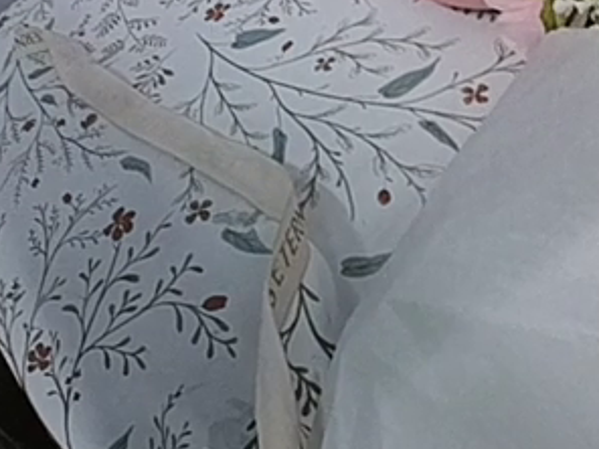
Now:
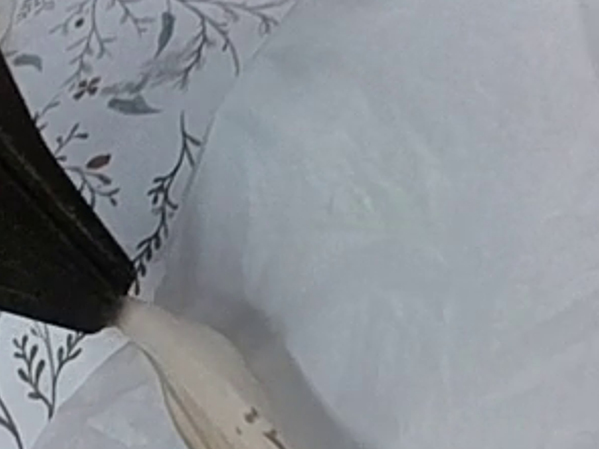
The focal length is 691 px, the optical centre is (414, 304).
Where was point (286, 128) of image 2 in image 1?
[414, 385]
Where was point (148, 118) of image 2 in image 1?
[263, 259]
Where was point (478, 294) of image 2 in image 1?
out of view
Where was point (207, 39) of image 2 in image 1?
[321, 169]
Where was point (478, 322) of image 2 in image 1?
out of view
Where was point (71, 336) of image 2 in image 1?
out of view
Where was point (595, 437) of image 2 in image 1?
out of view
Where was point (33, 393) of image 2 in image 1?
out of view
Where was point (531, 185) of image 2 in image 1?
out of view
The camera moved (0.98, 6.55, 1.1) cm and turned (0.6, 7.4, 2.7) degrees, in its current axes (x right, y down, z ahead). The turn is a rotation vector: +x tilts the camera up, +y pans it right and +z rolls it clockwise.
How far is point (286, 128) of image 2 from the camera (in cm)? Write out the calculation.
Match in image 1: (414, 385)
Lens distortion: too large to triangulate
Depth by eye ≈ 16.2 cm
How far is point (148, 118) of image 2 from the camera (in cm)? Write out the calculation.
Match in image 1: (263, 259)
Lens distortion: too large to triangulate
Depth by eye ≈ 26.7 cm
